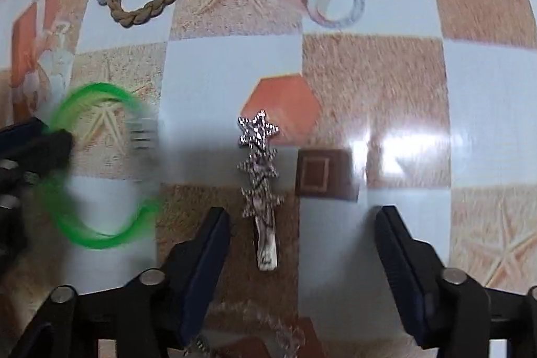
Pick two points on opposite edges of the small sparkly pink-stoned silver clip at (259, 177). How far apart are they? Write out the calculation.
Physical size ≈ 6.5 cm
Endpoints: (256, 114), (265, 271)
Apparent size = sqrt((265 - 256)^2 + (271 - 114)^2) = 157 px
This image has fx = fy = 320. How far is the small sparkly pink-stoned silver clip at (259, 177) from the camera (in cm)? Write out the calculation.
Depth = focal length * physical size / apparent size = 320 * 6.5 / 157 = 13.2 cm
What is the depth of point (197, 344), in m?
0.12
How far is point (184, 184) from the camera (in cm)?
13.1
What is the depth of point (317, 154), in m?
0.13
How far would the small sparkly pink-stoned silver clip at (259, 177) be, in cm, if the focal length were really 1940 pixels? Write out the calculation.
Depth = focal length * physical size / apparent size = 1940 * 6.5 / 157 = 80.3 cm
